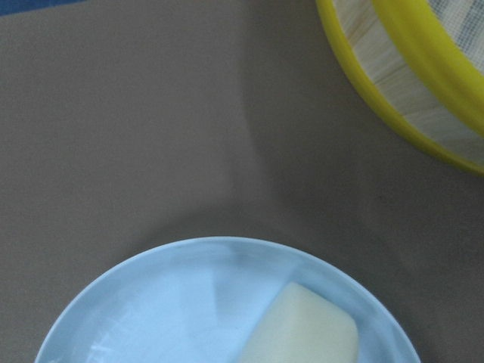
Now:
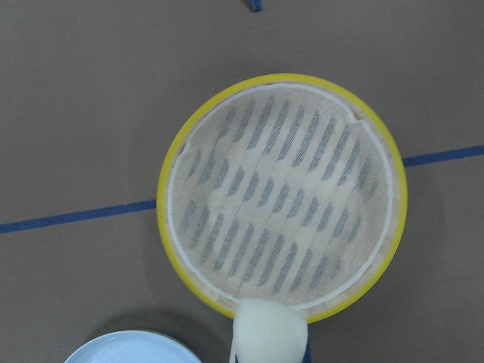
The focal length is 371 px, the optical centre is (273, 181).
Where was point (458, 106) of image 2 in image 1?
out of view
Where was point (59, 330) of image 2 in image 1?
out of view
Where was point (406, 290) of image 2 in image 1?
out of view
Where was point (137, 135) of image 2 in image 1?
out of view
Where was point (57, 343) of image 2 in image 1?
out of view
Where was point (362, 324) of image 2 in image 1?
out of view
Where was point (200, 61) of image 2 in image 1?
out of view
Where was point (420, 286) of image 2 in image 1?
out of view
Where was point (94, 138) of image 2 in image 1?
out of view
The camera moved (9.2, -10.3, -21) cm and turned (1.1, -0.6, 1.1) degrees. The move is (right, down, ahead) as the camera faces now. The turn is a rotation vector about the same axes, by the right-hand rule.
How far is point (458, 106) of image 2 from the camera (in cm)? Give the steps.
Match in image 1: out of view, so can't triangulate
Estimated depth ~ 36.5 cm
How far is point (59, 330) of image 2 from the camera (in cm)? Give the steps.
Match in image 1: out of view, so can't triangulate
Estimated depth ~ 39.0 cm
